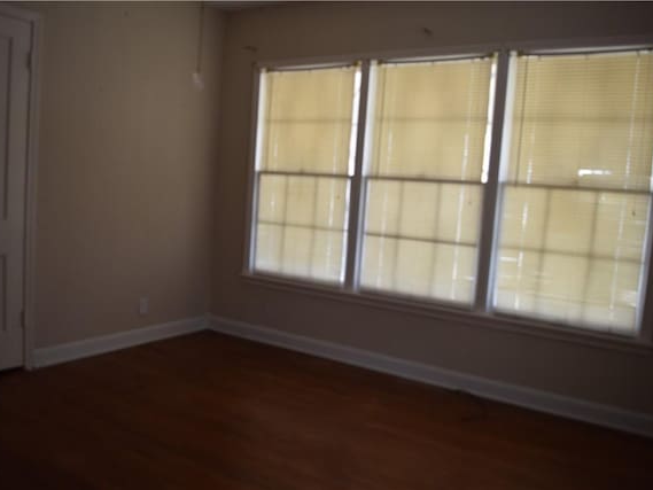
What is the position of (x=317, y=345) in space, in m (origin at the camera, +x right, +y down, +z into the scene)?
(-0.08, 0.83, 4.79)

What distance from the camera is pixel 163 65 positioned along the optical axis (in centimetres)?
463

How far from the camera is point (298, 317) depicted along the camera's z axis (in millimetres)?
4879

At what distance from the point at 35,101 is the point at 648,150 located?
151 inches

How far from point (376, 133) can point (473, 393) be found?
200cm

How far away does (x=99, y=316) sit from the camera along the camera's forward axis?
441 cm

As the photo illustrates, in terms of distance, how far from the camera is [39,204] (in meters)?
3.90

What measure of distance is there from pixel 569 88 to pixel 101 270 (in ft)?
11.4

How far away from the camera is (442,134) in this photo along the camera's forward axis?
413 centimetres

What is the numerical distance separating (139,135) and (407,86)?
2.08 meters

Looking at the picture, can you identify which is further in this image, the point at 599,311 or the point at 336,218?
the point at 336,218

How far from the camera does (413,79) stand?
13.9 ft

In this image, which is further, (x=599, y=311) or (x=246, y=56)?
(x=246, y=56)

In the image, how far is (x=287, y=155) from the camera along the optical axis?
4.88 meters

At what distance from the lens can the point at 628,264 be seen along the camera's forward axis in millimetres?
3603

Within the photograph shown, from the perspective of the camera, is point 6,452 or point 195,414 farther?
point 195,414

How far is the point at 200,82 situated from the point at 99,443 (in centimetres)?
307

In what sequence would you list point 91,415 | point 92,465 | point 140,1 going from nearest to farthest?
point 92,465
point 91,415
point 140,1

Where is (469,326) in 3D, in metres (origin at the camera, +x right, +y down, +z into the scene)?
(1.00, 0.57, 4.11)

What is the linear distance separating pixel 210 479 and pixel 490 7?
338cm

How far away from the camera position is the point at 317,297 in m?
4.77

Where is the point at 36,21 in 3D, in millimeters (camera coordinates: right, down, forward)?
(-1864, -1436, 3724)

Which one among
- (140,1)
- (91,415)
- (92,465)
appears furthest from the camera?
(140,1)
